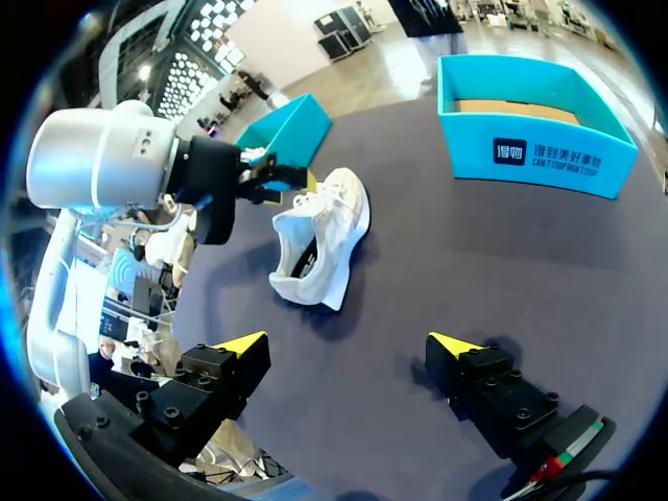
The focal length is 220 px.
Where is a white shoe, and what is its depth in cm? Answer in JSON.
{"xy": [320, 230], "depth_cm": 32.5}
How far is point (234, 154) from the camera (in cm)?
19.7
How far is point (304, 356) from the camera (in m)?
0.364
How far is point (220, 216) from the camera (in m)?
0.193
